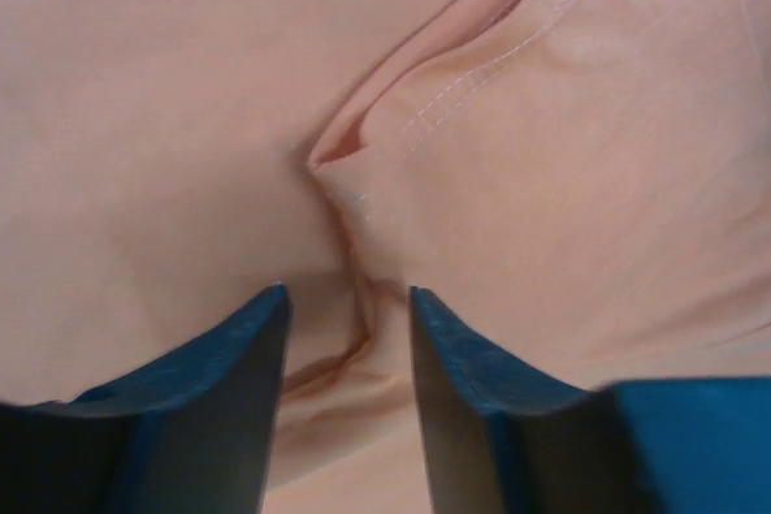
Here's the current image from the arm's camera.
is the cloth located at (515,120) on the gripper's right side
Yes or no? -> Yes
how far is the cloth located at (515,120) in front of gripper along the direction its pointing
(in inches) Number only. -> 2.1
